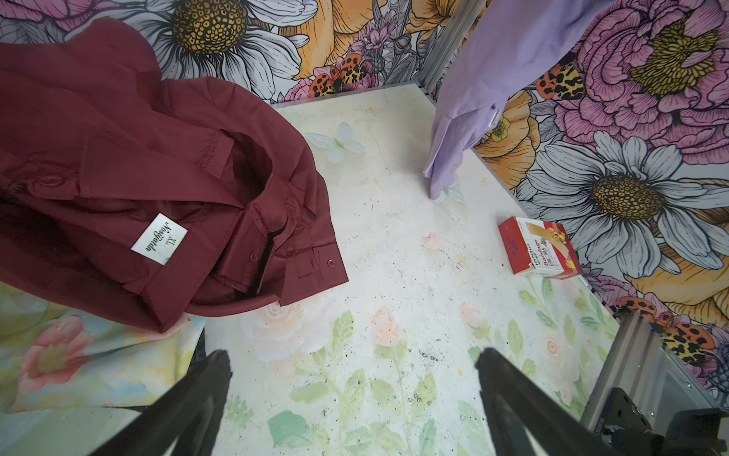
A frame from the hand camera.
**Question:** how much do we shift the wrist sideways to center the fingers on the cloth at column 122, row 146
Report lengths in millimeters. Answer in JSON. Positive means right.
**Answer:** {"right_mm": -179}

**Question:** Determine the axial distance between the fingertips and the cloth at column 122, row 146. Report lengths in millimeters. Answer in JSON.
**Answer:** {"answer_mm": 143}

